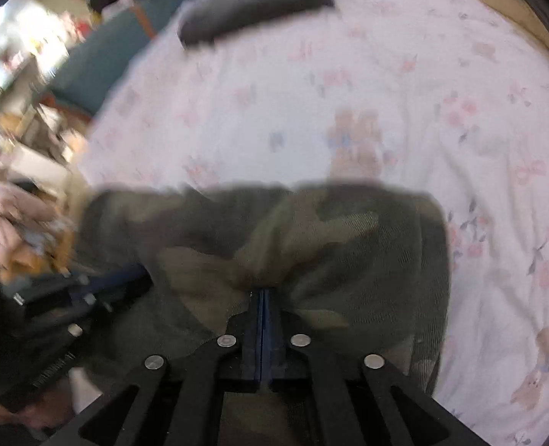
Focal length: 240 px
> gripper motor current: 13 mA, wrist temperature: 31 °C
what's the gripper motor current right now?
the gripper motor current is 13 mA.
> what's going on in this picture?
a black robot gripper is at a dark, loosely folded piece of cloth lying on a pale bedspread with a pink floral print.
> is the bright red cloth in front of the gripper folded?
the cloth in front of the gripper is a dark grey-green, not bright red, and it looks loosely folded.
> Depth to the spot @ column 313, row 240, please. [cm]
12.4 centimetres
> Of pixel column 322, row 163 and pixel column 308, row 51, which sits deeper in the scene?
pixel column 308, row 51
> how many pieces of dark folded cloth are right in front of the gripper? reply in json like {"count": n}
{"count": 1}
